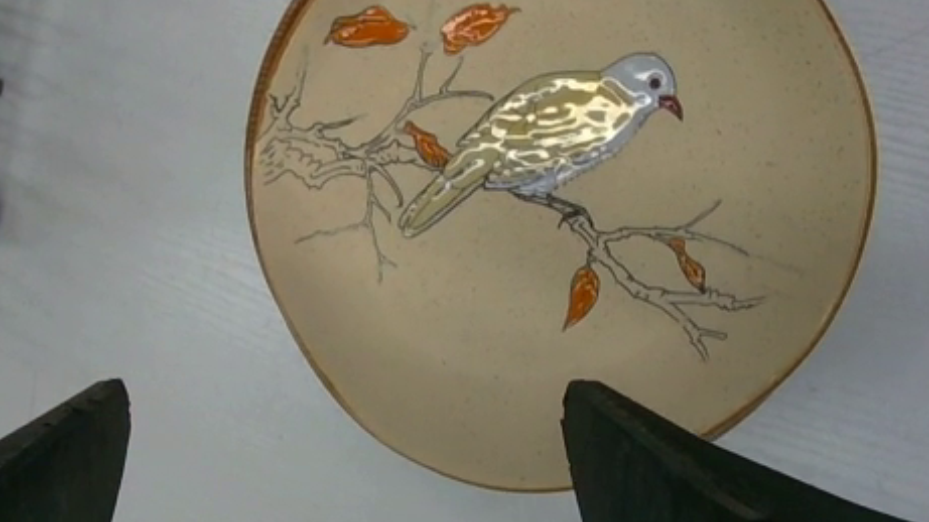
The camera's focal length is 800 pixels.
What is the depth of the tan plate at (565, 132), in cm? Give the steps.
Real size ≈ 19.5 cm
Edge pixels: (263, 267), (852, 60)
Apparent size = √((852 − 263)² + (267 − 60)²) = 624 px
Distance from the camera = focal length × real size ÷ apparent size = 800 × 19.5 ÷ 624 = 25.0 cm
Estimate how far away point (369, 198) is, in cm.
29.0
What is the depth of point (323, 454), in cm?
36.3
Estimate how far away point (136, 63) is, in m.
0.389
